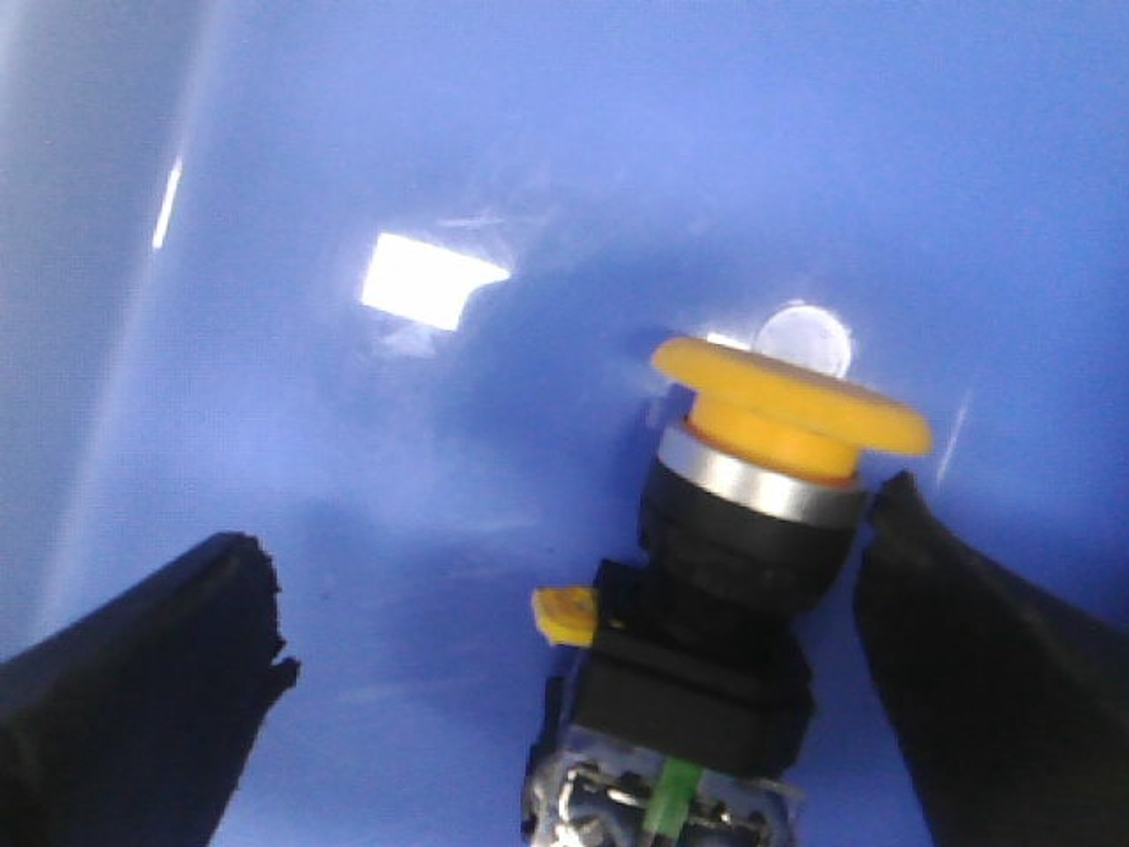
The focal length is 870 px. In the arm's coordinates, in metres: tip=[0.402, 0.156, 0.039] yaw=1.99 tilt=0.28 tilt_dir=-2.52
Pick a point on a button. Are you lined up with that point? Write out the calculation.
Button: pixel (741, 532)
Spot straight below the gripper: (564, 616)
Offset right in the image ≈ 0.023 m
Offset up in the image ≈ 0.015 m
Image right, in the arm's axes = (cos(yaw), sin(yaw)) = (cos(1.99), sin(1.99)) = (-0.407, 0.913)
Image up, in the arm's axes = (-sin(yaw), cos(yaw)) = (-0.913, -0.407)
Move = offset right · image right + offset up · image up = 0.023 · (-0.407, 0.913) + 0.015 · (-0.913, -0.407) = (-0.023, 0.015) m
Target = tip + move = (0.402, 0.156) + (-0.023, 0.015) = (0.379, 0.171) m
Distance to move = √((-0.023)² + 0.015²) = 0.027 m
Lined up (within 0.02 m)? 0.027 ≥ 0.02, so no
